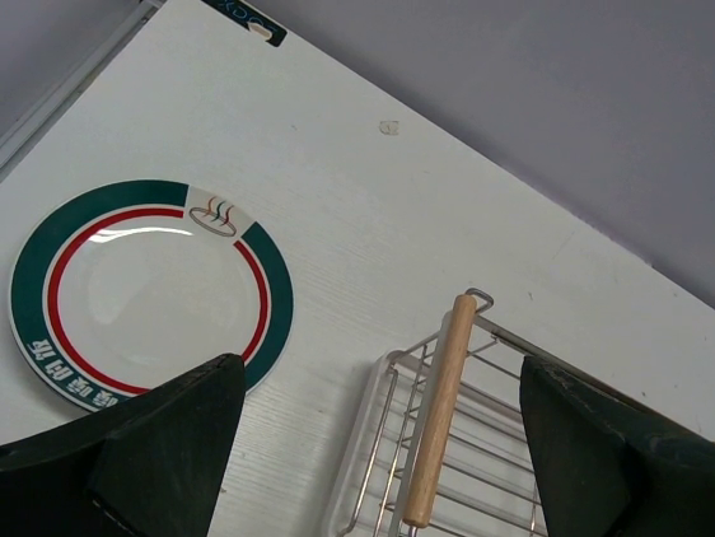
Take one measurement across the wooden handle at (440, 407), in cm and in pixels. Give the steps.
Physical size ≈ 14.3 cm
Endpoints: (414, 526), (466, 295)
Apparent size = √((466 − 414)² + (526 − 295)²) = 237 px
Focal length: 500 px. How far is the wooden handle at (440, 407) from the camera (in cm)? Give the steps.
Distance from the camera = focal length × physical size ÷ apparent size = 500 × 14.3 ÷ 237 = 30.2 cm
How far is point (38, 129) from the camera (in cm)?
41.6
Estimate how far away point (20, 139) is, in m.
0.410
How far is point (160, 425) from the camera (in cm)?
9.8
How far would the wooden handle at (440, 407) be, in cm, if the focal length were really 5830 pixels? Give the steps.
Distance from the camera = focal length × physical size ÷ apparent size = 5830 × 14.3 ÷ 237 = 351.8 cm
